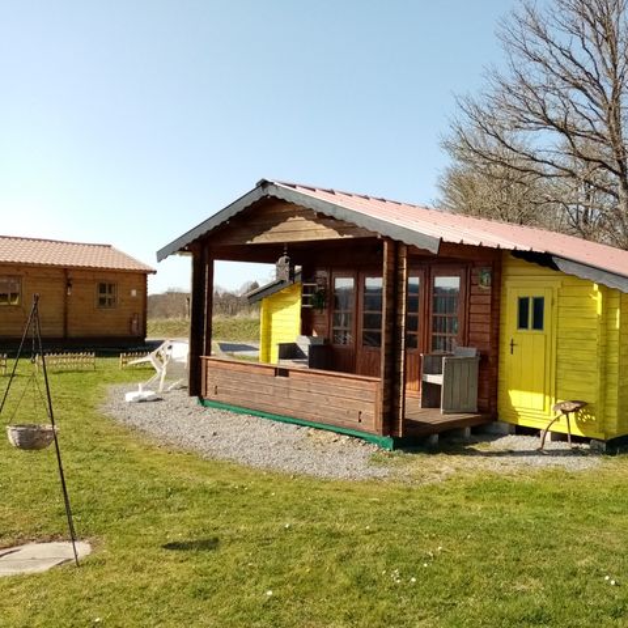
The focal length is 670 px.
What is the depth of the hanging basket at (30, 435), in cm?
507.4
